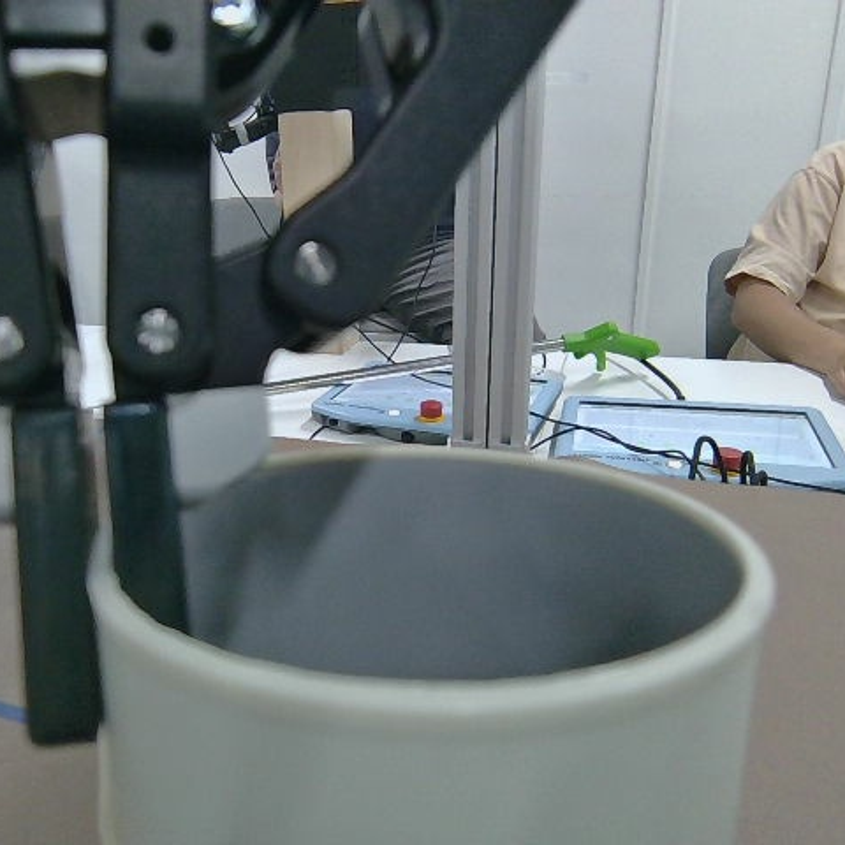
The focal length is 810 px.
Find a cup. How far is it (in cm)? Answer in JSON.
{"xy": [446, 646], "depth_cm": 15.2}
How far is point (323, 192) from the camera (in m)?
0.103
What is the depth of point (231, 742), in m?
0.080
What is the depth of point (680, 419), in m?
0.984
